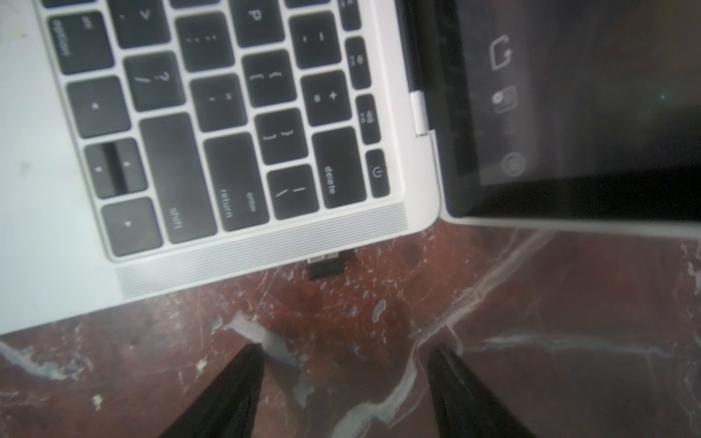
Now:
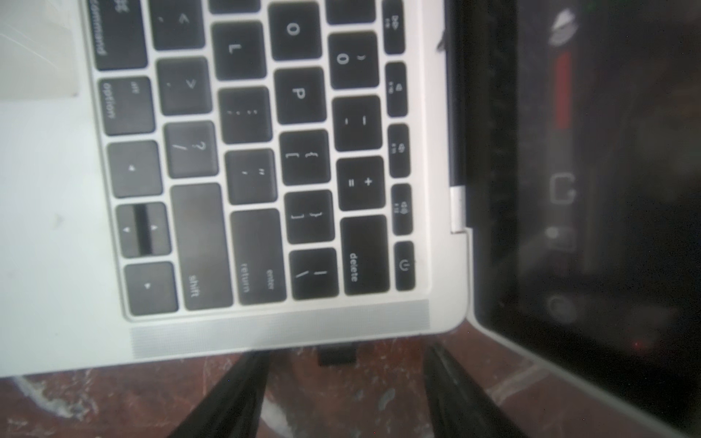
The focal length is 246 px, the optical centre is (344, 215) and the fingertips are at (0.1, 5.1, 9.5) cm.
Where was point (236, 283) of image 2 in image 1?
[218, 210]
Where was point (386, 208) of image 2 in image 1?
[353, 120]
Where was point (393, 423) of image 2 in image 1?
[387, 333]
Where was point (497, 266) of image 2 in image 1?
[457, 149]
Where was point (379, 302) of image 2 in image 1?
[359, 211]
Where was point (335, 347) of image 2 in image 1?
[323, 260]
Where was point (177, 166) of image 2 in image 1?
[142, 99]
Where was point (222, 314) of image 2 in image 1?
[208, 242]
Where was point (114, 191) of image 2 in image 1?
[80, 132]
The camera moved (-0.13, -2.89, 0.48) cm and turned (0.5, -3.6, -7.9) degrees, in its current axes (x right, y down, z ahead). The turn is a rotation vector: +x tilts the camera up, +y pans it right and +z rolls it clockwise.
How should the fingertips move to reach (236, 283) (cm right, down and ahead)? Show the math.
Match in image 1: (218, 210)
Lens distortion: small
Without the rotation = (218, 210) rotated by (-0.5, 3.6, 7.9) degrees = (239, 197)
Disparity in y = 197 - 283 = -86 px
Pixels from centre = 197 - 215 = -18 px
Depth = (focal length × move down - pixels from centre × move ahead) / disparity = (246 × (-2.89) - (-18) × 0.48) / (-86) = (-710.94 - (-8.64)) / (-86) = -702.3 / (-86) = 8.2 cm
Right of the camera ≈ -3.6 cm
Down from the camera ≈ 2.1 cm
Offset = (right, down, depth) - fingertips = (-3.6, 2.1, 8.2) - (0.1, 5.1, 9.5) = (-3.7, -3.0, -1.3) cm
Between the fingers? no
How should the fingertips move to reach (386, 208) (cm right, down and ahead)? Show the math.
Match in image 1: (353, 120)
Lens distortion: small
Without the rotation = (353, 120) rotated by (-0.5, 3.6, 7.9) degrees = (381, 125)
Disparity in y = 125 - 208 = -83 px
Pixels from centre = 125 - 215 = -90 px
Depth = (focal length × move down - pixels from centre × move ahead) / disparity = (246 × (-2.89) - (-90) × 0.48) / (-83) = (-710.94 - (-43.2)) / (-83) = -667.74 / (-83) = 8.0 cm
Right of the camera = (x - centre x) × depth / focal length = (386 - 344) × 8.0 / 246 = 1.4 cm
Down from the camera = (y - centre y) × depth / focal length = (208 - 215) × 8.0 / 246 = -0.2 cm
Offset = (right, down, depth) - fingertips = (1.4, -0.2, 8.0) - (0.1, 5.1, 9.5) = (1.3, -5.3, -1.5) cm
Between the fingers? no
